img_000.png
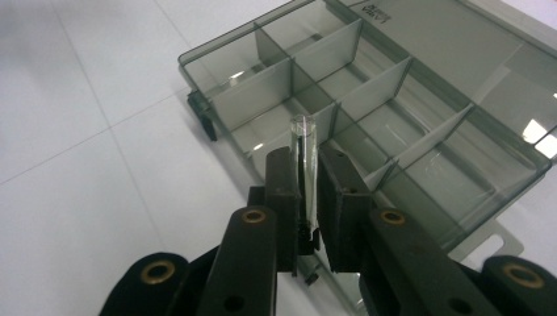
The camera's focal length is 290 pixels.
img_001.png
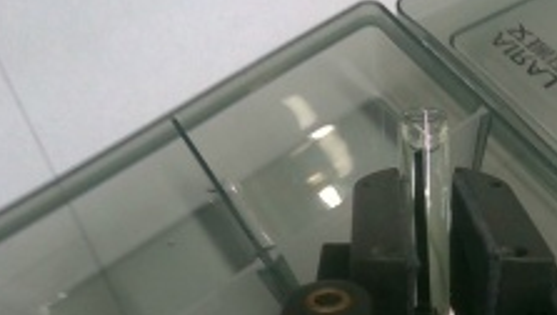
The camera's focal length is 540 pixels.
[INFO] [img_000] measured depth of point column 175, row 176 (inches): 8.0
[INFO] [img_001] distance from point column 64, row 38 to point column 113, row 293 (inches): 4.4
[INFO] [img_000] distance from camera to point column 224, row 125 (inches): 6.7
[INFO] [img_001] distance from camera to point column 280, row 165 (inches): 7.1
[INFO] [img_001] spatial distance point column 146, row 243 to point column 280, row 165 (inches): 1.9
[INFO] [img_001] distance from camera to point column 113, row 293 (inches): 6.6
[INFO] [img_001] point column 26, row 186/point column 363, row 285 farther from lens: point column 26, row 186
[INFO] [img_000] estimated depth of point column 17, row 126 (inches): 9.1
